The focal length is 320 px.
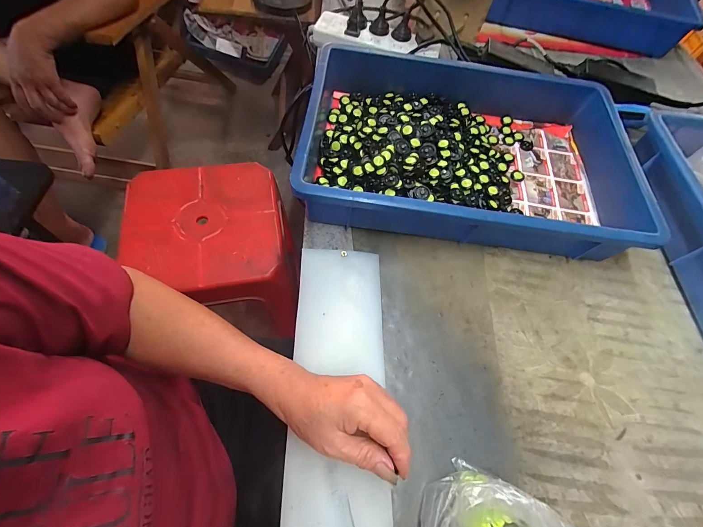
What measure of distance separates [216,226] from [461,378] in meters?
0.476

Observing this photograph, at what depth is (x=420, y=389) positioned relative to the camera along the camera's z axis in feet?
1.103

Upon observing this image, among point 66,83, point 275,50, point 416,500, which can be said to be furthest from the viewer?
point 275,50

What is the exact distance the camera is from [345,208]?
0.357 metres

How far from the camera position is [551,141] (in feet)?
1.688

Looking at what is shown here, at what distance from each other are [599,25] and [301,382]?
883 millimetres

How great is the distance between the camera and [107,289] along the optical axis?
0.261 meters

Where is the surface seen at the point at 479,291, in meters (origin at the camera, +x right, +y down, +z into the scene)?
(0.155, 0.035, 0.395)

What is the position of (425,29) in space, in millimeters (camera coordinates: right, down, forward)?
(128, -406, 561)

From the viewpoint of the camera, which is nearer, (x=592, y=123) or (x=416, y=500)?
(x=416, y=500)

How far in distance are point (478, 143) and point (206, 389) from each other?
19.41 inches

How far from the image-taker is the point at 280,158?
1293mm

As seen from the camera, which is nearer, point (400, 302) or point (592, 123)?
point (400, 302)

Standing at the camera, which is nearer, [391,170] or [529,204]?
[391,170]

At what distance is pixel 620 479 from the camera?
0.315m

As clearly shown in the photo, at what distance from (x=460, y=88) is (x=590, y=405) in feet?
1.469

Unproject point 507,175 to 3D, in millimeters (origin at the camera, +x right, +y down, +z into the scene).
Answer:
(227, -128, 473)

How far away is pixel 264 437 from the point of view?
37.5 cm

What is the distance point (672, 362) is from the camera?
37.5 cm

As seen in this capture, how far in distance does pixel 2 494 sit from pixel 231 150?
4.170 feet

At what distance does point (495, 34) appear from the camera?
62.8 centimetres

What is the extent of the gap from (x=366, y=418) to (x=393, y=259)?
8.11 inches

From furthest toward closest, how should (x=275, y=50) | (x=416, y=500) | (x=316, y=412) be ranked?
(x=275, y=50) → (x=416, y=500) → (x=316, y=412)
